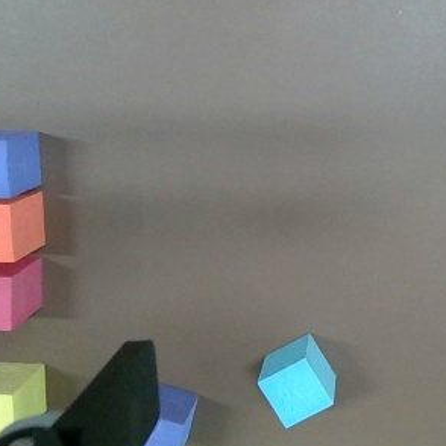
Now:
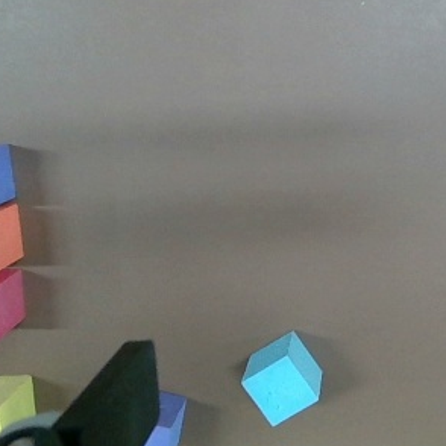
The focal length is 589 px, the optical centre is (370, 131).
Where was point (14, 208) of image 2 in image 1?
[39, 195]
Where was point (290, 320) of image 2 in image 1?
[307, 323]
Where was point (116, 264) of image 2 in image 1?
[136, 257]
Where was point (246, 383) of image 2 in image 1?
[262, 383]
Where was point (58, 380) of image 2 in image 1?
[70, 370]
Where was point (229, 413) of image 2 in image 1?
[240, 412]
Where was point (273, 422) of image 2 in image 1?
[287, 424]
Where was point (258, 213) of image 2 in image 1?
[283, 214]
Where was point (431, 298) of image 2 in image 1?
out of view
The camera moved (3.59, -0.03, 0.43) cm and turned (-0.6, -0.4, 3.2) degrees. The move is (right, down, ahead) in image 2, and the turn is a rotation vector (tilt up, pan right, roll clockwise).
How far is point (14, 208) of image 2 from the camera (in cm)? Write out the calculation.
Same point in image 1: (39, 195)
Lens distortion: too large to triangulate
Depth ≈ 63.7 cm
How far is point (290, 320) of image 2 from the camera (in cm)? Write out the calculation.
Same point in image 1: (307, 323)
Lens distortion: small
Without the rotation = (307, 323) rotated by (0.6, 0.4, -3.2) degrees = (322, 319)
Shift in x = 322 - 290 = 32 px
Pixels from centre = 322 - 370 = -48 px
Depth = (focal length * move right - pixels from centre * move ahead) / shift = (589 * 3.59 - (-48) * 0.43) / 32 = (2114.51 - (-20.64)) / 32 = 2135.15 / 32 = 66.7 cm
